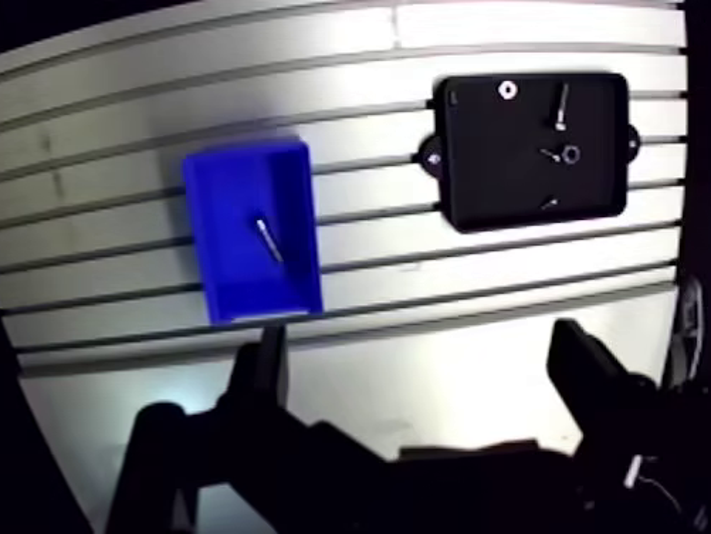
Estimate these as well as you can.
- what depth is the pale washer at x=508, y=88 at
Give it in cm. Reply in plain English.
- In this image, the depth of the pale washer at x=508, y=88 is roughly 48.5 centimetres.
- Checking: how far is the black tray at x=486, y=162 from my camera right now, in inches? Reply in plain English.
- The black tray at x=486, y=162 has a depth from the camera of 20.1 inches.
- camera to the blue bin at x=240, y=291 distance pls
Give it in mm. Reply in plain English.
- Along the camera's viewing axis, the blue bin at x=240, y=291 is 523 millimetres out.
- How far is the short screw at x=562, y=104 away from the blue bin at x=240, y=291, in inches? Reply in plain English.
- Taking depth into account, the short screw at x=562, y=104 and the blue bin at x=240, y=291 are 14.4 inches apart.
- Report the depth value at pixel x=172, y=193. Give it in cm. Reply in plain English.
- Measured from the camera, pixel x=172, y=193 is 50.2 centimetres away.
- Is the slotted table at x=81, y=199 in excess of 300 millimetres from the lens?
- yes
